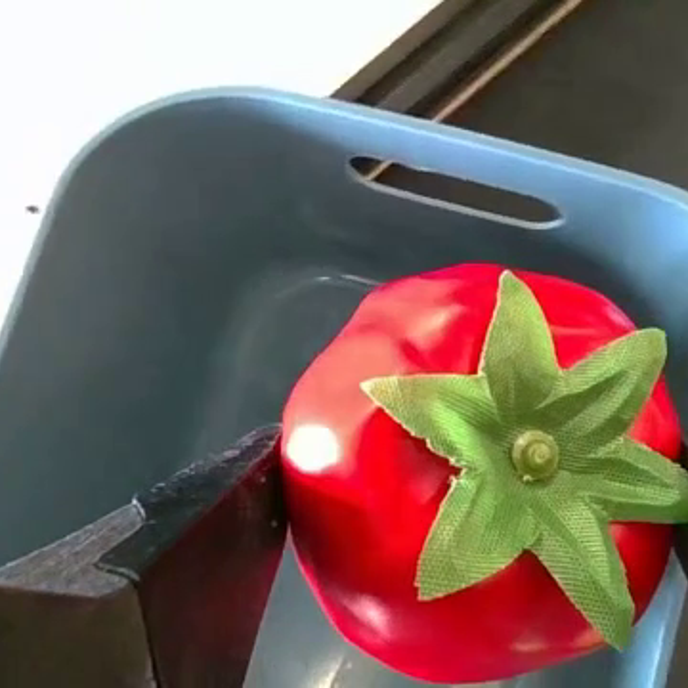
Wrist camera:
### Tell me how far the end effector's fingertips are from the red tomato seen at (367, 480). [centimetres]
About 2.9 centimetres

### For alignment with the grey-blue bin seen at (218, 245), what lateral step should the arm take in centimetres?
6.3 centimetres to the left

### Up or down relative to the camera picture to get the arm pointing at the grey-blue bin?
Up

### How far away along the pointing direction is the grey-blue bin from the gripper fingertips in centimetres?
About 6.1 centimetres

